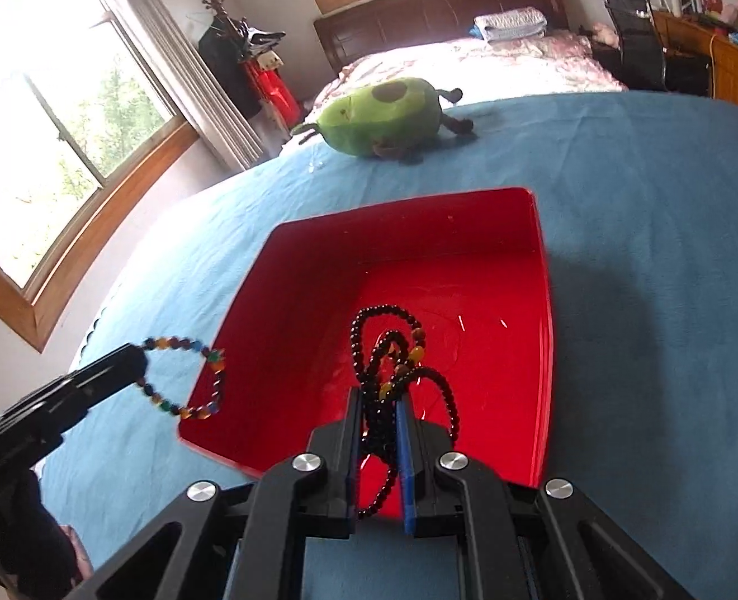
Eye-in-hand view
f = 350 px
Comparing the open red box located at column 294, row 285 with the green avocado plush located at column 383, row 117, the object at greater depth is the green avocado plush.
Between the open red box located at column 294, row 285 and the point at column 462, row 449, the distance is 234 mm.
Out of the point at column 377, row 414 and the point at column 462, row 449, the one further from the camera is the point at column 462, row 449.
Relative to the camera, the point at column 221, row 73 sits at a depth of 1677 mm.
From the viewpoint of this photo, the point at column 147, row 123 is 1492 mm away.
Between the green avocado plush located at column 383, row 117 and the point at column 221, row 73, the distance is 1977 mm.
